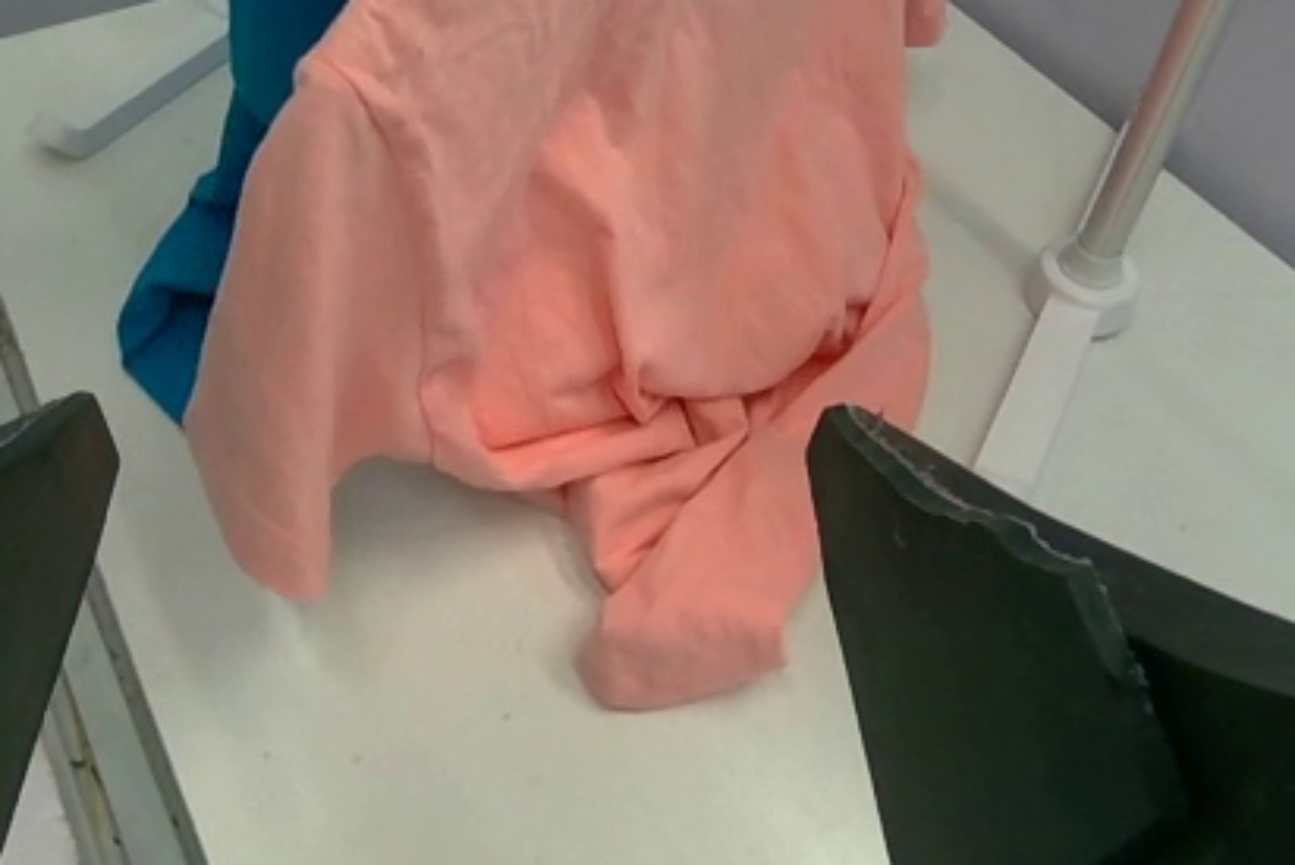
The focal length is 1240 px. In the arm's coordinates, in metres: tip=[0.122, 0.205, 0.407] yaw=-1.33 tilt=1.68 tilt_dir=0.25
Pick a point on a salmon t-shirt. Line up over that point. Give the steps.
Salmon t-shirt: at (573, 212)
Spot straight below the gripper: below the picture
Gap right in the picture ≈ 0.040 m
Gap up in the picture ≈ 0.284 m
Picture right, in the arm's axes = (cos(yaw), sin(yaw)) = (cos(-1.33), sin(-1.33)) = (0.238, -0.971)
Picture up, in the arm's axes = (-sin(yaw), cos(yaw)) = (0.971, 0.238)
Move = gap right × picture right + gap up × picture up = 0.040 × (0.238, -0.971) + 0.284 × (0.971, 0.238) = (0.285, 0.029) m
Goal = tip + move = (0.122, 0.205) + (0.285, 0.029) = (0.407, 0.234) m
Length of the move = √(0.285² + 0.029²) = 0.286 m
Lined up already (within 0.02 m)? 0.286 ≥ 0.02, so no
